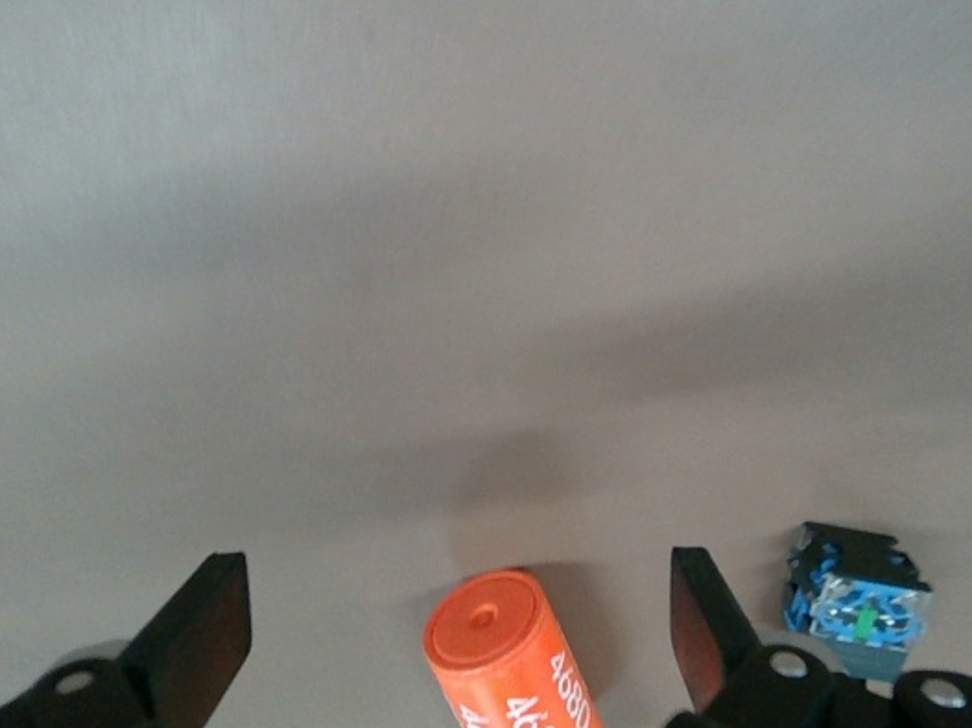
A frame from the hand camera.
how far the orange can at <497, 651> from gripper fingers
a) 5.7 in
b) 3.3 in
b) 3.3 in

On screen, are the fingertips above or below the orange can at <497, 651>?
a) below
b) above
b) above

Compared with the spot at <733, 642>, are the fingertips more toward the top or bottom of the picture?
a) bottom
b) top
b) top

